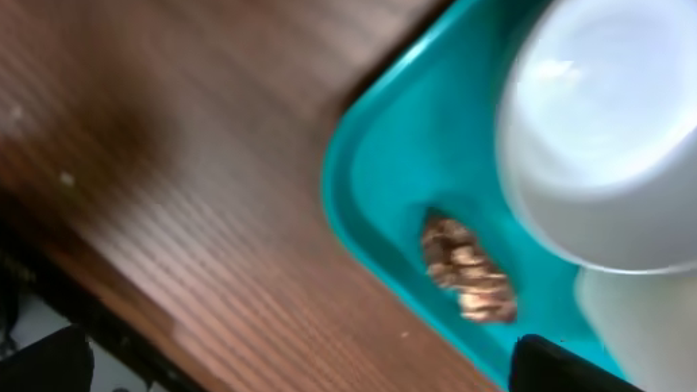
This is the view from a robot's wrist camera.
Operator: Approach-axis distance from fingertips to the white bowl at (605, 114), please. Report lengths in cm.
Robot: ~11.2 centimetres
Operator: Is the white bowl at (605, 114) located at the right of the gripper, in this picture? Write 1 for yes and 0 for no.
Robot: 1
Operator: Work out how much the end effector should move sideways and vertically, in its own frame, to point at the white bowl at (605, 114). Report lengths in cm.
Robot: right: 13.0 centimetres / up: 2.2 centimetres
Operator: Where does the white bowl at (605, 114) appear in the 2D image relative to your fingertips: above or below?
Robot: above
